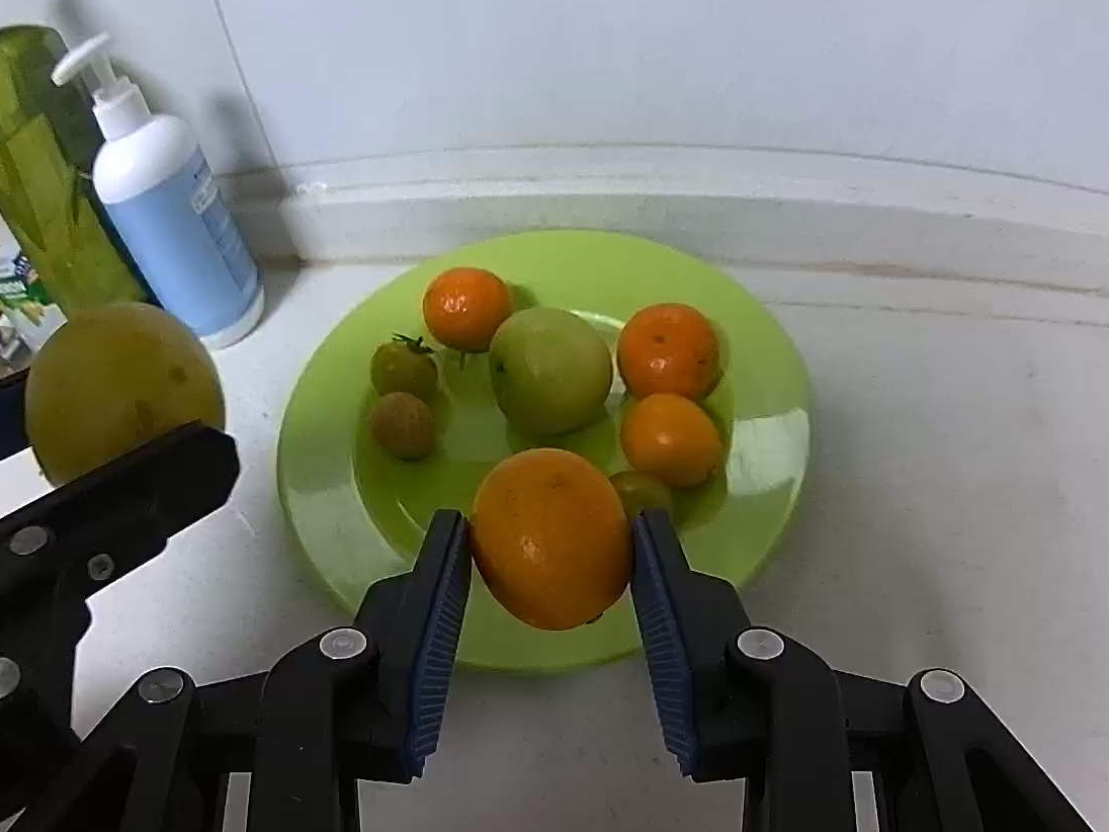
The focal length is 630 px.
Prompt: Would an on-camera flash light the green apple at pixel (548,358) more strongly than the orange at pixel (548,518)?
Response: no

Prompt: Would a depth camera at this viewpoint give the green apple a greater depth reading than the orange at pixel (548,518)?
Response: yes

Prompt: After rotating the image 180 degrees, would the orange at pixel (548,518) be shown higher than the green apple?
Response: yes

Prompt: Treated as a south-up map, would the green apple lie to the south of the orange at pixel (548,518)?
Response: yes

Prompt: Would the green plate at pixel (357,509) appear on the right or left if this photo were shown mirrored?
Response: right

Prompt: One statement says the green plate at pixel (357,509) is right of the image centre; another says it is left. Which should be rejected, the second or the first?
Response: the first

